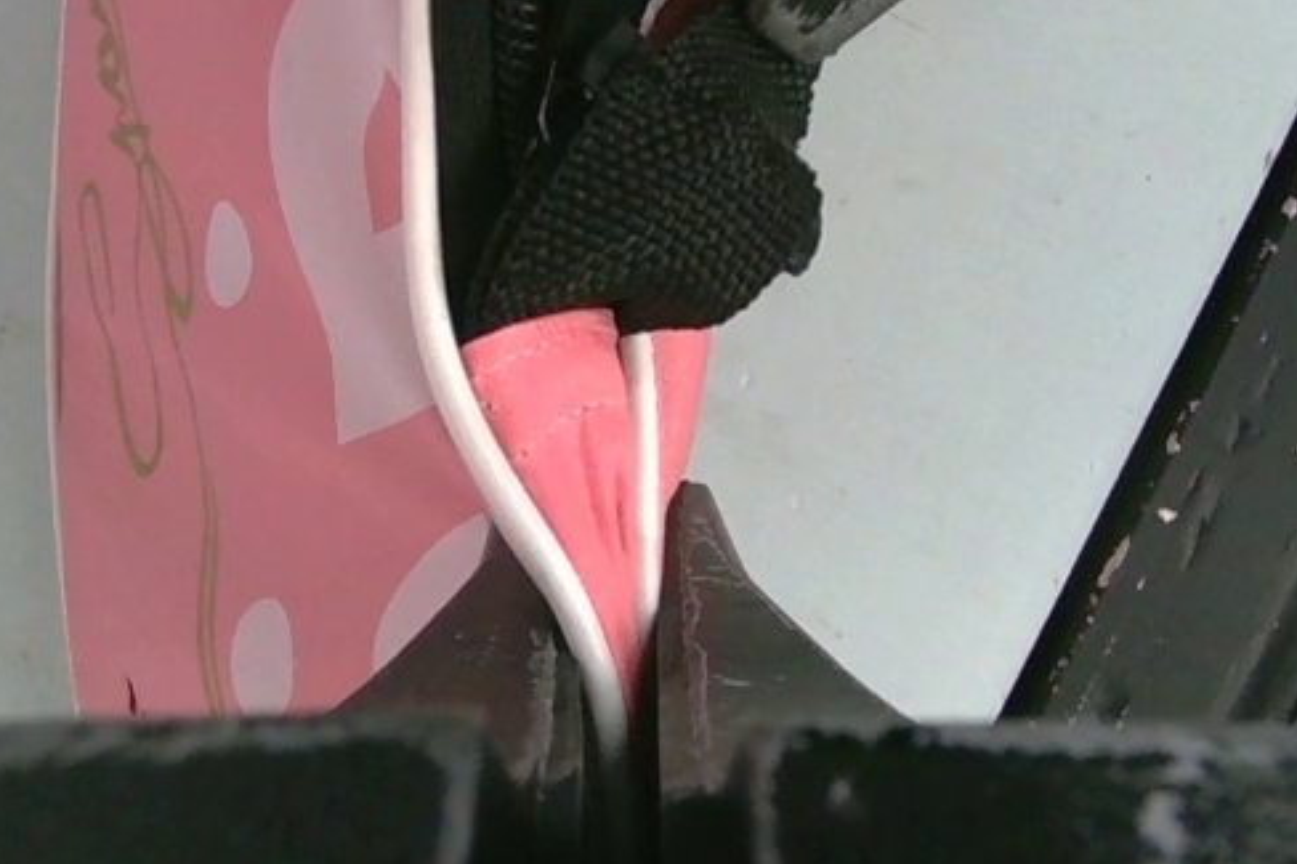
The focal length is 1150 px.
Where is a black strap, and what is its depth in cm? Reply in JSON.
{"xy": [663, 214], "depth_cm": 9.5}
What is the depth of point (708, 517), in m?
0.127
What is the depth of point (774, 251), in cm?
9.9
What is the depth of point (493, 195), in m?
0.097
